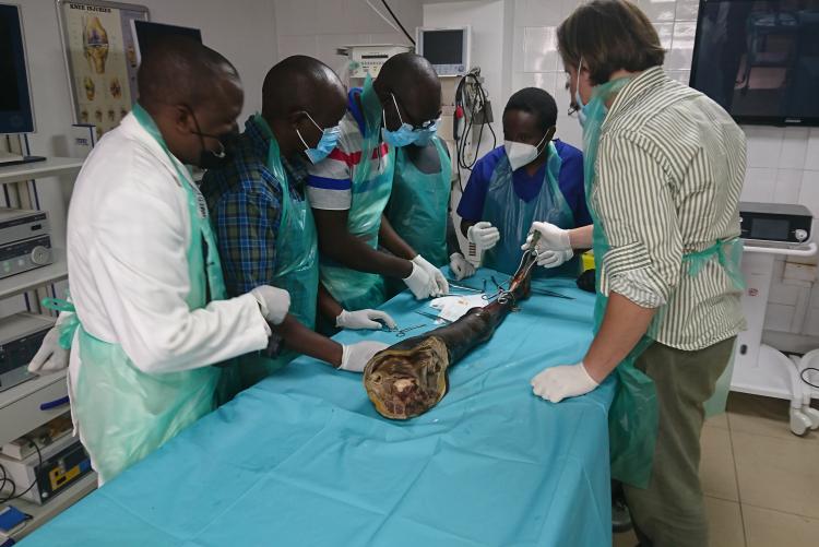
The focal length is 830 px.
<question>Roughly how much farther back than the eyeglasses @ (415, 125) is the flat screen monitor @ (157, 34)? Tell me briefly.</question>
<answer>3.6 feet farther.</answer>
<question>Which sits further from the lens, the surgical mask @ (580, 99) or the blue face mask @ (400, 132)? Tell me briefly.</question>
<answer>The blue face mask.</answer>
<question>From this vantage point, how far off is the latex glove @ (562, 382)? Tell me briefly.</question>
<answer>Roughly 5.9 feet.</answer>
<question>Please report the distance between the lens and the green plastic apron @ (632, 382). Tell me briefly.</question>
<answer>Around 6.2 feet.</answer>
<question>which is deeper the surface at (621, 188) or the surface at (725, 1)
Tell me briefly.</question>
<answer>The surface at (725, 1) is farther.</answer>
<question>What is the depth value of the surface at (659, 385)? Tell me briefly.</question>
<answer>6.1 feet, roughly.</answer>
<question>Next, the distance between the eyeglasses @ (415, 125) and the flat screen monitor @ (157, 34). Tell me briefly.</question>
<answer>Roughly 5.3 feet in a straight line.</answer>
